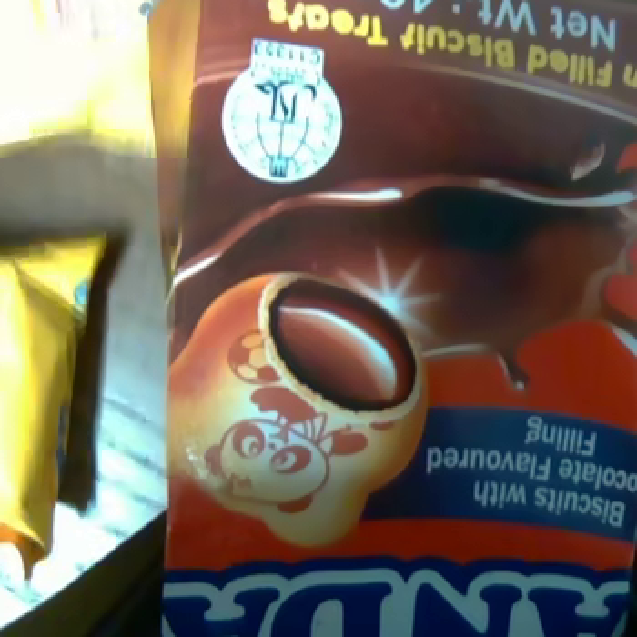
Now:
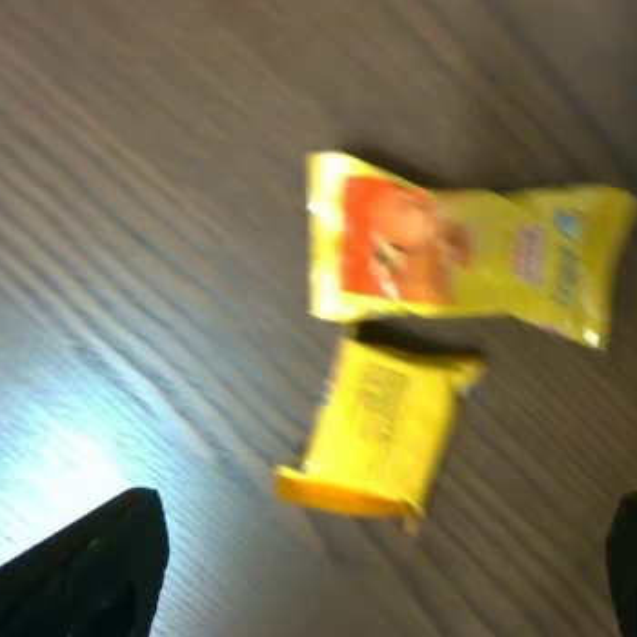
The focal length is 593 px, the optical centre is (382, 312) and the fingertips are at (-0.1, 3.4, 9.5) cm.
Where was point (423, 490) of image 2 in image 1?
[28, 489]
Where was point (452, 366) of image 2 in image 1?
[22, 251]
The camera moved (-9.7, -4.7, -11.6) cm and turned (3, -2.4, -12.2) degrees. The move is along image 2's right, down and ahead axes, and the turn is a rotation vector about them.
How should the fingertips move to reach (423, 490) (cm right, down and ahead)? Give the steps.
Same point in image 1: (28, 489)
Lens distortion: small
With the camera's turn undone = (28, 489) rotated by (-3, 2.4, 12.2) degrees = (24, 442)
Shift in x = 24 − 423 = -399 px
Pixels from centre = 24 − 382 = -358 px
Depth = (focal length × move right − pixels from centre × move ahead) / shift = (593 × (-9.7) − (-358) × (-11.6)) / (-399) = (-5752.1 − 4152.8) / (-399) = -9904.9 / (-399) = 24.8 cm
Right of the camera = (x − centre x) × depth / focal length = (423 − 382) × 24.8 / 593 = 1.7 cm
Down from the camera = (y − centre y) × depth / focal length = (490 − 312) × 24.8 / 593 = 7.4 cm
From the fingertips = (right, down, depth) − fingertips = (1.7, 7.4, 24.8) − (-0.1, 3.4, 9.5) = (1.8, 4.0, 15.3) cm
If I closed now, would that point be between the fingertips? no
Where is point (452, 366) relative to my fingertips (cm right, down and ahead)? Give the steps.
Same point in image 1: (22, 251)
Lens distortion: small
With the camera's turn undone = (22, 251) rotated by (-3, 2.4, 12.2) degrees = (74, 213)
Shift in x = 74 − 452 = -378 px
Pixels from centre = 74 − 382 = -308 px
Depth = (focal length × move right − pixels from centre × move ahead) / shift = (593 × (-9.7) − (-308) × (-11.6)) / (-378) = (-5752.1 − 3572.8) / (-378) = -9324.9 / (-378) = 24.7 cm
Right of the camera = (x − centre x) × depth / focal length = (452 − 382) × 24.7 / 593 = 2.9 cm
Down from the camera = (y − centre y) × depth / focal length = (366 − 312) × 24.7 / 593 = 2.2 cm
From the fingertips = (right, down, depth) − fingertips = (2.9, 2.2, 24.7) − (-0.1, 3.4, 9.5) = (3.0, -1.2, 15.2) cm
If I closed now, would that point be between the fingertips? no
